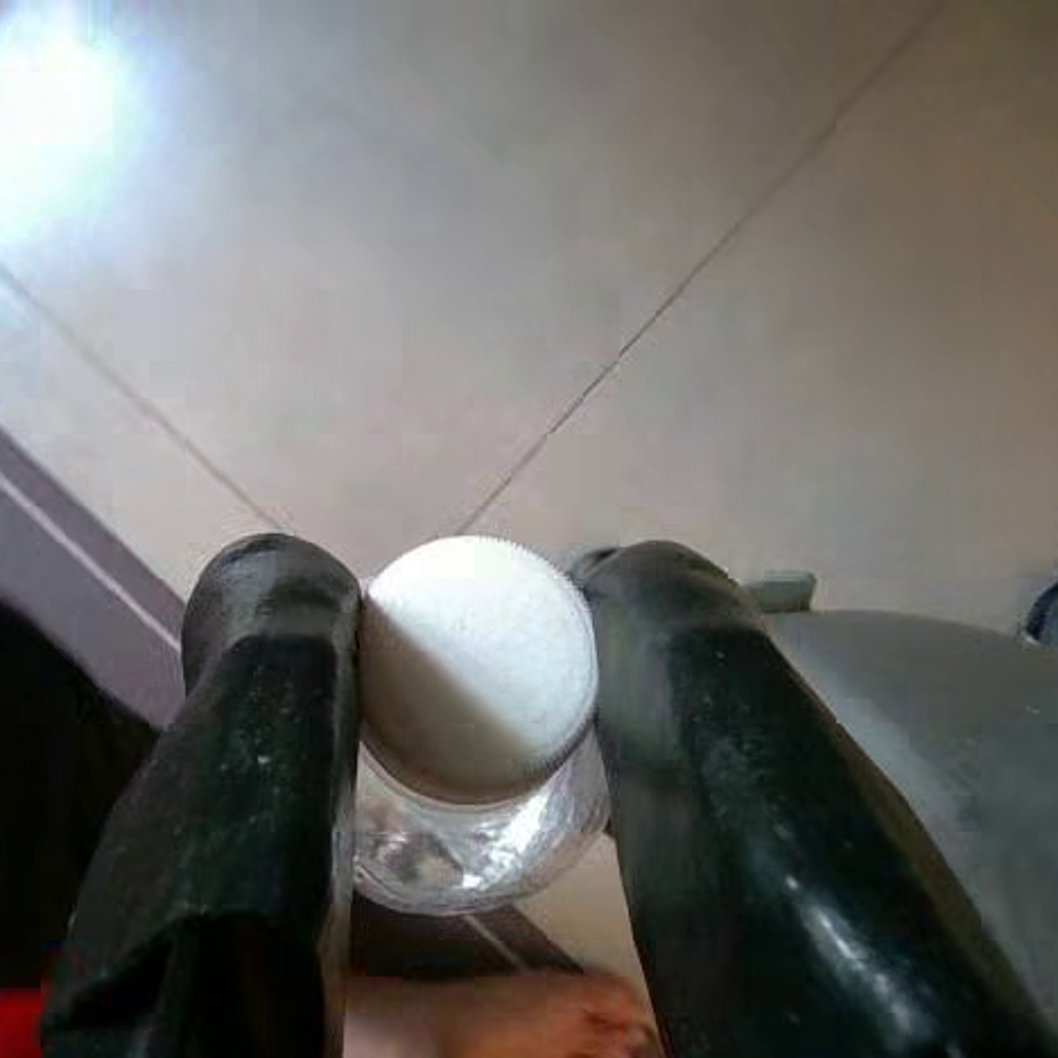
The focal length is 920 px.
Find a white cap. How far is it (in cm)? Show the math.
Location: (480, 668)
Edges: (478, 536), (478, 801)
Size in pixels = 801 - 536 = 265 px
Actual size ~ 2.7 cm
Depth = focal length * actual size / size in pixels = 920 * 2.7 / 265 = 9.4 cm
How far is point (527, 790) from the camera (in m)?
0.091
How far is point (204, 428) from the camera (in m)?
0.658
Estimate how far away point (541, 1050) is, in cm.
67.4
